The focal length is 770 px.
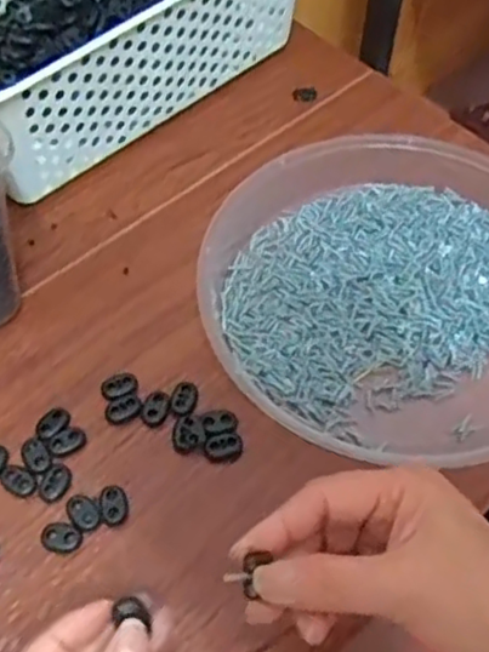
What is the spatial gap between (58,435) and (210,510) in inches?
3.83

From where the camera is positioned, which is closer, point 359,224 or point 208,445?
point 208,445

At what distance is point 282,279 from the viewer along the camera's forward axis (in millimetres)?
503

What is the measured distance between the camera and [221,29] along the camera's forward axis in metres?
0.551

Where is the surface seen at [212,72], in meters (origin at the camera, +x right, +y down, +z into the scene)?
(-0.024, -0.194, 0.584)

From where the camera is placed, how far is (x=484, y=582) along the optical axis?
11.83 inches

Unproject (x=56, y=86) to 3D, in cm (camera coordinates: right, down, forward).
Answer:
(-11.7, -14.9, 47.1)

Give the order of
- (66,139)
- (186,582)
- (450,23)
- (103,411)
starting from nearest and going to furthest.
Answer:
(186,582) < (103,411) < (66,139) < (450,23)

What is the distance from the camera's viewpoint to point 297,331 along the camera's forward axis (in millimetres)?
480

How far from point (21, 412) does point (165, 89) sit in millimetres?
256

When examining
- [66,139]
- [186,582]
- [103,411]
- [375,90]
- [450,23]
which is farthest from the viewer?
[450,23]

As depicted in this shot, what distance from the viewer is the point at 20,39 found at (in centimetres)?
59.4

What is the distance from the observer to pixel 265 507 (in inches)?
16.97

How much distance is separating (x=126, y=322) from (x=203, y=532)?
0.475ft

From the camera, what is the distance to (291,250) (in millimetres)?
518

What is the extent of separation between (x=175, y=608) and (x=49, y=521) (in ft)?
0.279

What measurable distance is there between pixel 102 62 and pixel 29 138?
0.224 feet

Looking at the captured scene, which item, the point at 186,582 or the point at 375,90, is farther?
the point at 375,90

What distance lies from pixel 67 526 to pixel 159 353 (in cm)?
12.0

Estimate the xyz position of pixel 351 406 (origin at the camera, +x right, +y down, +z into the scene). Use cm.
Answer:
(6.2, 4.7, 45.8)

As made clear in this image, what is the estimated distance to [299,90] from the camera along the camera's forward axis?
0.613 metres

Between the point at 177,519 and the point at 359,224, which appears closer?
the point at 177,519

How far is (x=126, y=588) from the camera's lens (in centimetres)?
41.2
